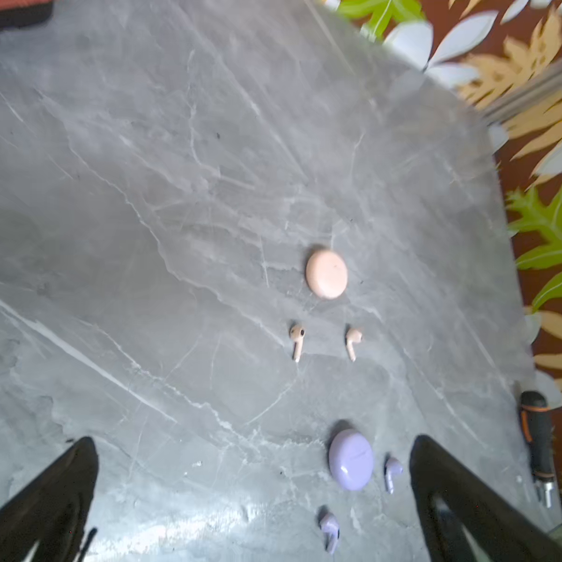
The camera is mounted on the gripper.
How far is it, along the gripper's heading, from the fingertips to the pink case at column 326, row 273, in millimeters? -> 238 millimeters
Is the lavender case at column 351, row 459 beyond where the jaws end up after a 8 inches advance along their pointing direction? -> no
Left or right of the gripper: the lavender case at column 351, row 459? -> right
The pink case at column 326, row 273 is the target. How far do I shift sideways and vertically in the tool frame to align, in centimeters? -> right 7.8 centimeters; down 5.9 centimeters
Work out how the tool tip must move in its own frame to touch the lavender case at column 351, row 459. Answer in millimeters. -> right 93 millimeters; down 189 millimeters; forward 130 millimeters
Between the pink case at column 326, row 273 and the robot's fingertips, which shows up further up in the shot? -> the pink case at column 326, row 273
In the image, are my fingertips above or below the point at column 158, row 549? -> above
